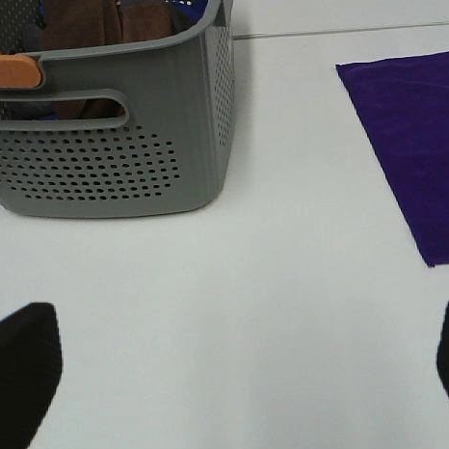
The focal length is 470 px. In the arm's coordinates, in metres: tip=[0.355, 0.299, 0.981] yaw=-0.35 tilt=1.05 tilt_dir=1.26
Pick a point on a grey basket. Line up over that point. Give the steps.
Grey basket: at (108, 126)
Spot straight below the gripper: below the image
Offset right in the image ≈ -0.116 m
Offset up in the image ≈ 0.233 m
Image right, in the arm's axes = (cos(yaw), sin(yaw)) = (cos(-0.35), sin(-0.35)) = (0.939, -0.343)
Image up, in the arm's axes = (-sin(yaw), cos(yaw)) = (0.343, 0.939)
Move = offset right · image right + offset up · image up = -0.116 · (0.939, -0.343) + 0.233 · (0.343, 0.939) = (-0.029, 0.259) m
New position = tip + move = (0.355, 0.299) + (-0.029, 0.259) = (0.326, 0.558) m
Length of the move = √((-0.029)² + 0.259²) = 0.261 m
Lined up to begin with (within 0.02 m)? 0.261 ≥ 0.02, so no
